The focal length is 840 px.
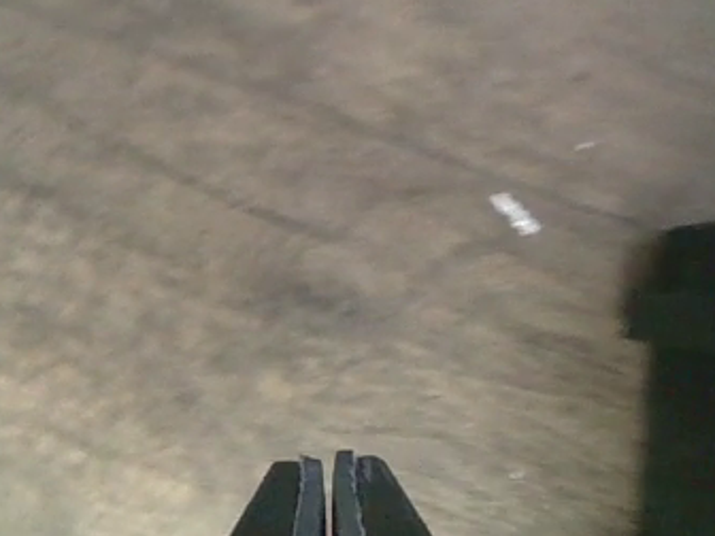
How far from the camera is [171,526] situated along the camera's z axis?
0.736 feet

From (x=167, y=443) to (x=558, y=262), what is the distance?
119 mm

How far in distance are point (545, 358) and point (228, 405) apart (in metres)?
0.089

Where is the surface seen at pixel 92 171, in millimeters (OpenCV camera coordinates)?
(-72, -26, 224)

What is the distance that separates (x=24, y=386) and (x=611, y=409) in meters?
0.161

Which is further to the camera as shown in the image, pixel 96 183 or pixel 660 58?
pixel 660 58

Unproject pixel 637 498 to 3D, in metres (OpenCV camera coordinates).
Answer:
(0.078, 0.064, 0.241)

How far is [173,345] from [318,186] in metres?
0.059

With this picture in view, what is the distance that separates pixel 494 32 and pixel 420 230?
0.062 meters

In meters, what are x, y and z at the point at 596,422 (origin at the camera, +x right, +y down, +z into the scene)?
(0.067, 0.043, 0.240)

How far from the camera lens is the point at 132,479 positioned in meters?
0.223

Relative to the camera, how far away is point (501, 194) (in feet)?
0.781

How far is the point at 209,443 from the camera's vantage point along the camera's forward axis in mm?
226

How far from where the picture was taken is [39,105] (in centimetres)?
22.2

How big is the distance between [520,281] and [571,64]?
2.56 inches

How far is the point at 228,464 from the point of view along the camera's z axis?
227 mm

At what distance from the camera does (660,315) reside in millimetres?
224

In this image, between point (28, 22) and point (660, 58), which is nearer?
point (28, 22)

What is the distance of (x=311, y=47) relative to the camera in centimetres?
23.2

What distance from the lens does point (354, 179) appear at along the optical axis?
0.764 ft
